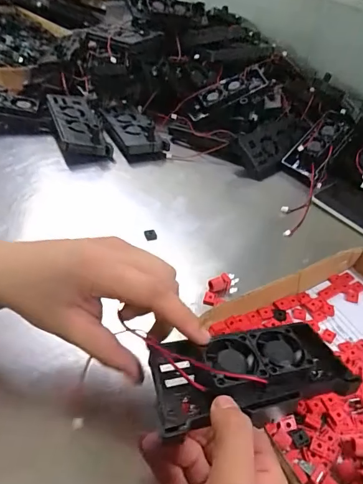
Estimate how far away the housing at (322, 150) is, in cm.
62.6
